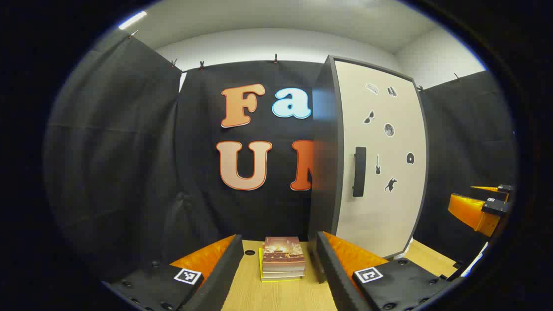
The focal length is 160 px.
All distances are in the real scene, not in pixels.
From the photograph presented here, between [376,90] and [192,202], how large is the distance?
3.787 feet

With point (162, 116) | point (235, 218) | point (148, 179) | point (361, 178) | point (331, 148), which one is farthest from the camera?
point (235, 218)

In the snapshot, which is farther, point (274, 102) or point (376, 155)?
point (274, 102)

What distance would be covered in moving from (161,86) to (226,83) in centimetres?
45.0

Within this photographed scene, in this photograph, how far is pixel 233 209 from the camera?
91.5cm

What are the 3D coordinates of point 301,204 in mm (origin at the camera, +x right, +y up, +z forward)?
(146, -321, 865)

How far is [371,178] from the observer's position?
0.387 m

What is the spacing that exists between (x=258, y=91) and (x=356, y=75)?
2.246ft

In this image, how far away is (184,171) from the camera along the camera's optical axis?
0.867 metres

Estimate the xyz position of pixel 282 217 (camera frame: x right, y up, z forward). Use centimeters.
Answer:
(3.5, -42.2, 87.7)

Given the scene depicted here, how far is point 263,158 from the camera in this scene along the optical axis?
902 millimetres

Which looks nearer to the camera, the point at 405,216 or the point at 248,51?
the point at 405,216

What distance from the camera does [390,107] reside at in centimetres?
39.5

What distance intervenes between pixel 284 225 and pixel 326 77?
89.9cm

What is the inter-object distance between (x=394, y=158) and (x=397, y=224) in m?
0.269

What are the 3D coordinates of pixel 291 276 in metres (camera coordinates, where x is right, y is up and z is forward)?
(0.061, -0.552, 0.464)

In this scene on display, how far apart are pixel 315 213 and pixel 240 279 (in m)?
0.480

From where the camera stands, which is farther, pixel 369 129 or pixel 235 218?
pixel 235 218

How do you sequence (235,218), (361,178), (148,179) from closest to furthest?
(361,178) < (148,179) < (235,218)

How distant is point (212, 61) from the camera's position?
950mm

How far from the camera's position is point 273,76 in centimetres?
96.4

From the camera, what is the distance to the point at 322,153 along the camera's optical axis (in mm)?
584

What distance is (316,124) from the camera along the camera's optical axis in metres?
0.678
